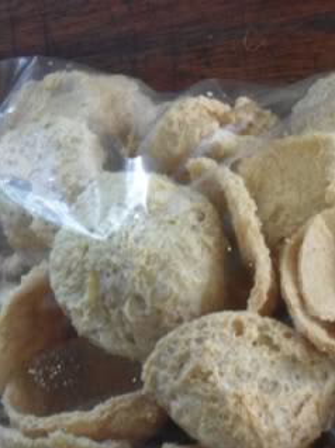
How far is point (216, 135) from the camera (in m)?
0.320
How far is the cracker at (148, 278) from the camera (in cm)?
36.8
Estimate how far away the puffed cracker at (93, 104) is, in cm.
33.2
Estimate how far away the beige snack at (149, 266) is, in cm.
36.8
